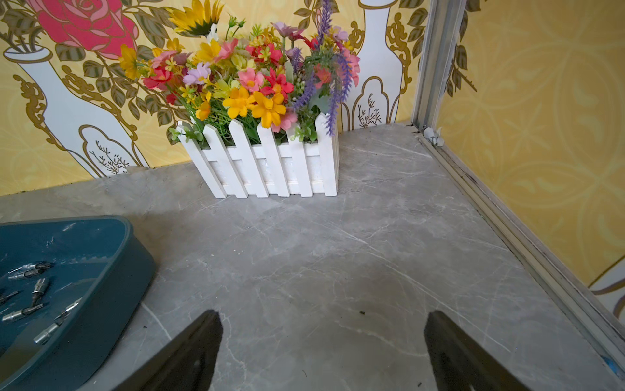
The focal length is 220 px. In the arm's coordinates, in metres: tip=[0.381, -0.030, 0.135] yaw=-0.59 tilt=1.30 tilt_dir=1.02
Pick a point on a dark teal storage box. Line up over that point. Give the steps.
Dark teal storage box: pixel (83, 238)
Going straight down, the gripper lands at: (337, 386)
Offset right in the image: about -0.326 m
Offset up in the image: about 0.138 m
Image right, in the arm's axes = (cos(yaw), sin(yaw)) = (cos(-0.59), sin(-0.59)) = (0.831, -0.556)
Image up, in the arm's axes = (-sin(yaw), cos(yaw)) = (0.556, 0.831)
Move = offset right * image right + offset up * image up = -0.326 * (0.831, -0.556) + 0.138 * (0.556, 0.831) = (-0.194, 0.296) m
New position = tip + move = (0.381, -0.030) + (-0.194, 0.296) = (0.187, 0.266) m
Distance to move = sqrt((-0.194)^2 + 0.296^2) = 0.354 m
Lined up already (within 0.02 m)? 0.354 >= 0.02, so no
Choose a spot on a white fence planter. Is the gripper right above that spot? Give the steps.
White fence planter: pixel (296, 167)
Going straight down, the gripper lands at: (337, 386)
Offset right in the image: about -0.044 m
Offset up in the image: about 0.217 m
Image right, in the arm's axes = (cos(yaw), sin(yaw)) = (cos(-0.59), sin(-0.59)) = (0.831, -0.556)
Image up, in the arm's axes = (-sin(yaw), cos(yaw)) = (0.556, 0.831)
Move = offset right * image right + offset up * image up = -0.044 * (0.831, -0.556) + 0.217 * (0.556, 0.831) = (0.084, 0.205) m
New position = tip + move = (0.381, -0.030) + (0.084, 0.205) = (0.465, 0.175) m
Distance to move = sqrt(0.084^2 + 0.205^2) = 0.222 m
Lined up (within 0.02 m)? 0.222 >= 0.02, so no
